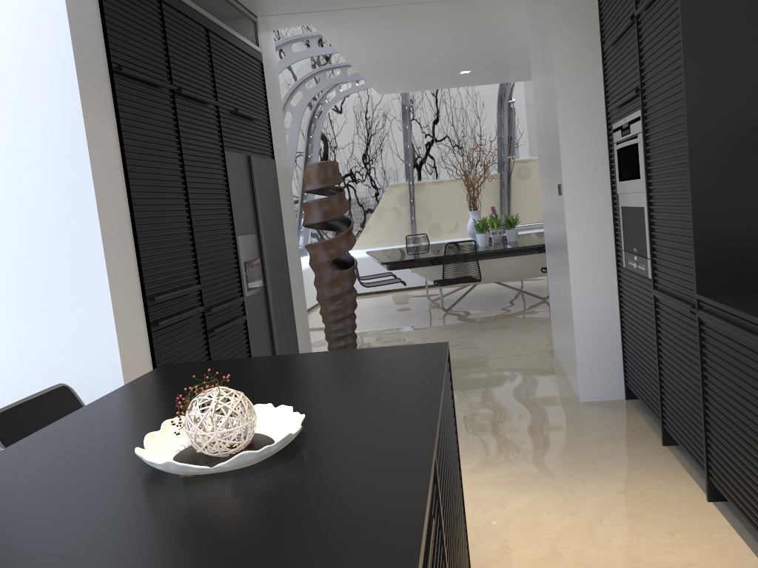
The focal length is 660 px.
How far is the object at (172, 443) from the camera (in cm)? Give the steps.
Edges: (135, 454), (301, 426)
Physical size ≈ 34.4 cm
Size in pixels = sqrt((301 - 135)^2 + (454 - 426)^2) = 168 px
Depth = focal length * physical size / size in pixels = 660 * 34.4 / 168 = 135.1 cm
